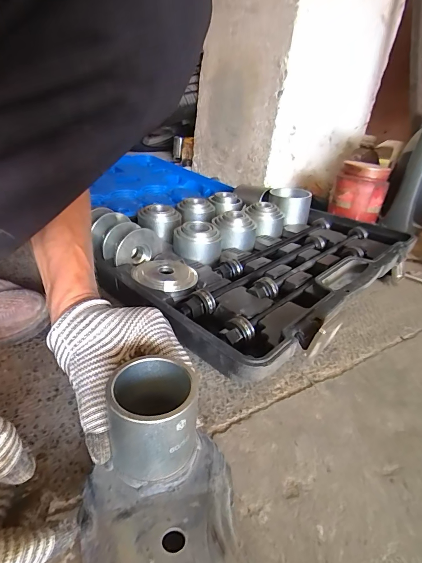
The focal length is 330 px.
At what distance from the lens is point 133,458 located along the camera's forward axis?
21.1 cm

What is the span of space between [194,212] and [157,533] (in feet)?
1.70

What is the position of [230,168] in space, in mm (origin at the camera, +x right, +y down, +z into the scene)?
(61, -356, 1053)

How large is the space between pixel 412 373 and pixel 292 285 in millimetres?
175

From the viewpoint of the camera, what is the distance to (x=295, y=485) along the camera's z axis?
10.01 inches

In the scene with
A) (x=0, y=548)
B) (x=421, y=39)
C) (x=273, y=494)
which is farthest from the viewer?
(x=421, y=39)

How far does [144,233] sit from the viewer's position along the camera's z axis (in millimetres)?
471

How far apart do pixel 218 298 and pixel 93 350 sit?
18.5cm

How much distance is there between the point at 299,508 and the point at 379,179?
27.56 inches

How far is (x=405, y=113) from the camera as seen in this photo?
109.8 centimetres

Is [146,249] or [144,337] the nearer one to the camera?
[144,337]

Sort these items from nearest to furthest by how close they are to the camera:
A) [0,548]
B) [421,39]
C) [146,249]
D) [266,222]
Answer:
[0,548]
[146,249]
[266,222]
[421,39]

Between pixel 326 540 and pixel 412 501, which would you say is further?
pixel 412 501

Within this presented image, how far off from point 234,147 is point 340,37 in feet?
1.21

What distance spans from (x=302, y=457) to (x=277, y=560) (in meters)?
0.08

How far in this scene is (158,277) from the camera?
438 mm

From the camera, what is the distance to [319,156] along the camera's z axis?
3.262 ft

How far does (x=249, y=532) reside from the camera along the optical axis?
0.733 ft

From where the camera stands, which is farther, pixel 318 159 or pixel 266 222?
pixel 318 159

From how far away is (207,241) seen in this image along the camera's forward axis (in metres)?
0.52

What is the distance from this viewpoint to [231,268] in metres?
0.49

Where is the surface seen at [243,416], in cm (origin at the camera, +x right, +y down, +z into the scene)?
(3.0, 12.4, 30.8)

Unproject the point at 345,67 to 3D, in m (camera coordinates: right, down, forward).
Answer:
(0.352, -0.562, 0.878)
